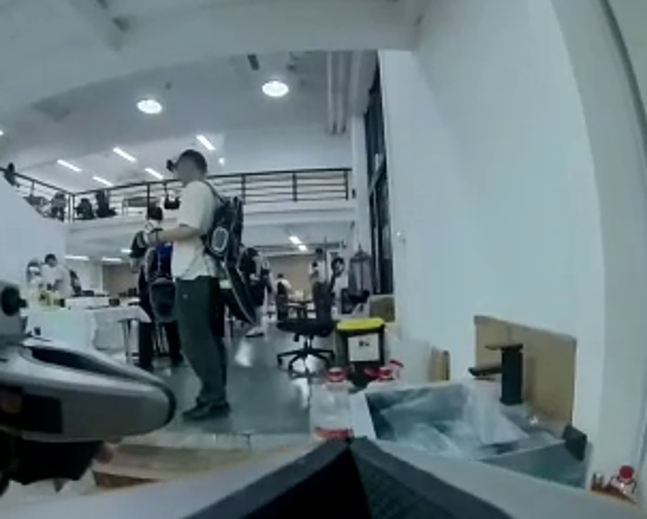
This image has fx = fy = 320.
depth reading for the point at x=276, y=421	2.01 m
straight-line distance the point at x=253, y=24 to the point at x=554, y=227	2.11 m
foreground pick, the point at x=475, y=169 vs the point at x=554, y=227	the point at x=554, y=227
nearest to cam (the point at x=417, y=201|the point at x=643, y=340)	the point at x=643, y=340
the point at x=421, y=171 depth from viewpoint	2.03 m
